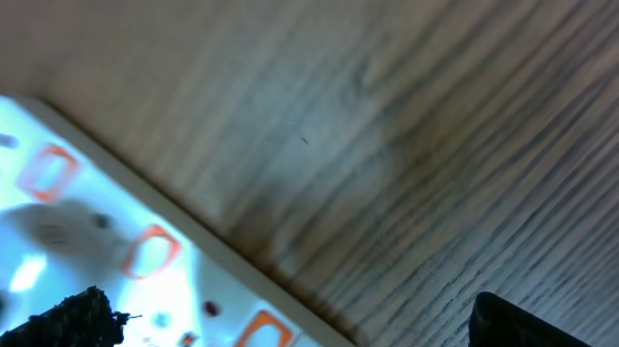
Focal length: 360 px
> Does point (276,129) fall at a range of less than 30 cm from the camera? Return a boolean.
True
> Estimate how far from the lens point (355,220) is. Measure in cm. No need to be exact.
15 cm
> Tell me how far into the scene point (315,272) sits, measured from the camera. Measure in cm. No need to be exact.
15 cm
> Tell me how far into the scene point (278,26) sits, measured from the camera. Measure in cm. No need to be exact.
14 cm
> Less than 31 cm from the camera: is that where point (504,144) is? Return a boolean.
True
> How far is point (559,172) from me, looking through this camera, in cm? No need to be exact.
13 cm
> Range to point (412,136), in cm? No need to be exact.
14 cm
